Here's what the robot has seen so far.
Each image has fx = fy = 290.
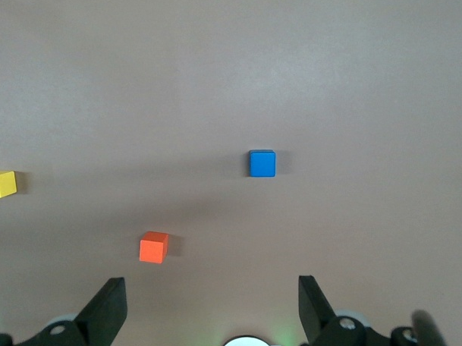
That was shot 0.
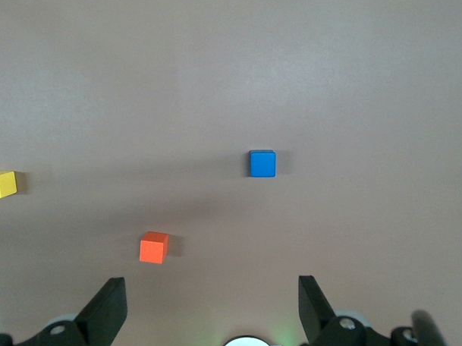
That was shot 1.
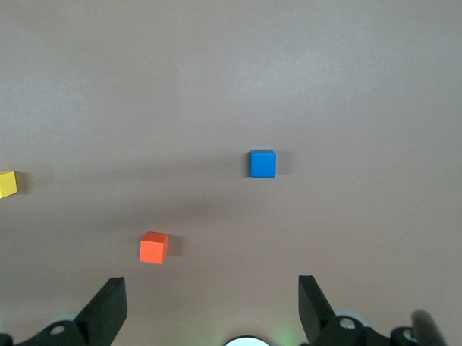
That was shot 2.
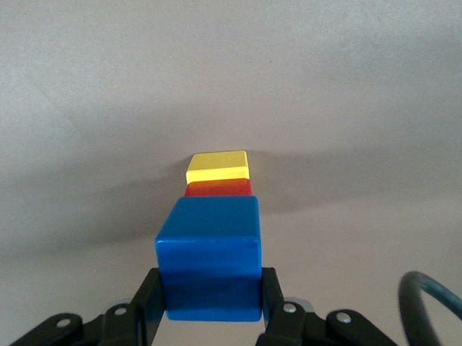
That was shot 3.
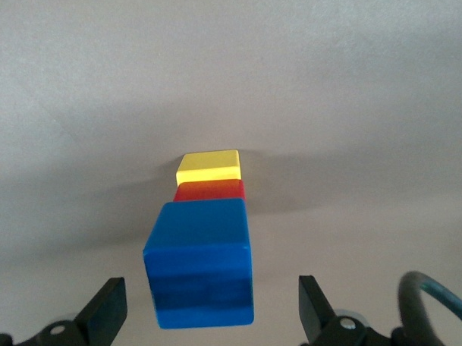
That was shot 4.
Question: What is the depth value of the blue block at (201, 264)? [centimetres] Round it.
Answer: 14 centimeters.

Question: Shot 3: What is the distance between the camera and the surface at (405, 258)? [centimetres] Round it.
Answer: 31 centimeters.

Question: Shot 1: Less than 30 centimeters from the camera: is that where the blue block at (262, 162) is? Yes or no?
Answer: No.

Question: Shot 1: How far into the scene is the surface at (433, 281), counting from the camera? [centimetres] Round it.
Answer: 67 centimeters.

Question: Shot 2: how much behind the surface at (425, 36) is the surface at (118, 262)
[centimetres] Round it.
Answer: 12 centimeters.

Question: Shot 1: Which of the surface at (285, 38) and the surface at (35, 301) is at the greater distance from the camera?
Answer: The surface at (35, 301).

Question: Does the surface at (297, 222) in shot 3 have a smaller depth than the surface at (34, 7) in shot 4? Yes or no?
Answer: No.

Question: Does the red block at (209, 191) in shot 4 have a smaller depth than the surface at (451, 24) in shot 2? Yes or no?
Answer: Yes.

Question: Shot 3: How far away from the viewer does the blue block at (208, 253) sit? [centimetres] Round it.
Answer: 13 centimeters.

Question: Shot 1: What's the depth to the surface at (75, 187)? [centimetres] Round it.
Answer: 66 centimeters.

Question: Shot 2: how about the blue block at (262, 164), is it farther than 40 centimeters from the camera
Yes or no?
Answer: Yes.

